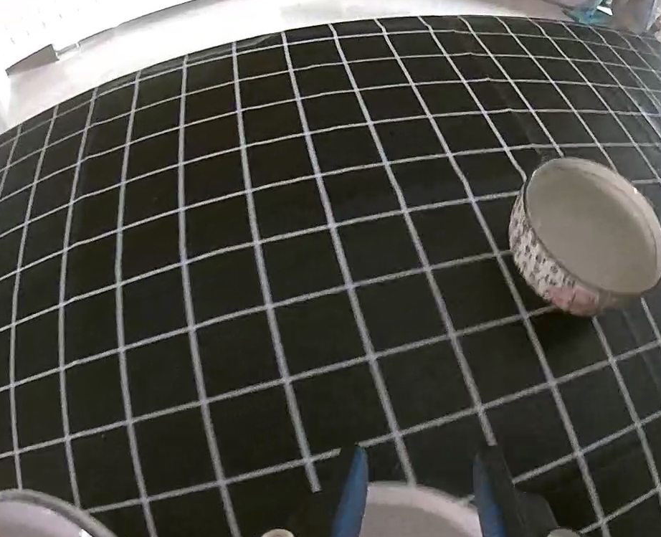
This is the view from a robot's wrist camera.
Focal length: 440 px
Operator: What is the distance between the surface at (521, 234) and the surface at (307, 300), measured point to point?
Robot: 133 millimeters.
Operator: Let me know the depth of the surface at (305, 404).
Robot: 235 millimeters.
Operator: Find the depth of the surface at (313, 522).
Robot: 80 millimeters.
